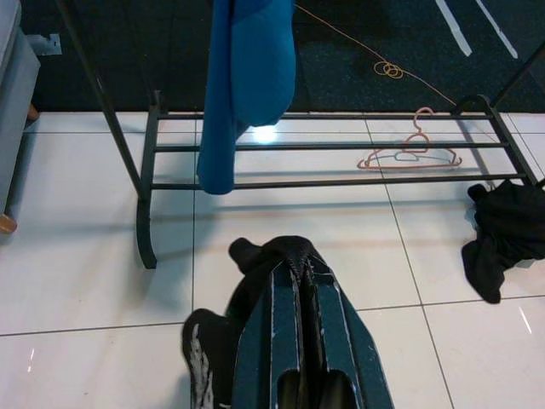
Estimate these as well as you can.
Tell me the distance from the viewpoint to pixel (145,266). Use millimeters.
773 mm.
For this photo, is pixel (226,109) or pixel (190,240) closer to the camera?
Pixel (226,109).
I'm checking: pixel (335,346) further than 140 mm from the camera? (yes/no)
No.
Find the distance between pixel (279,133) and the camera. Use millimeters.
1032 mm.
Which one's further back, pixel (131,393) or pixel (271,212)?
Pixel (271,212).
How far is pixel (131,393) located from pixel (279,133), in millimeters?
740 mm.
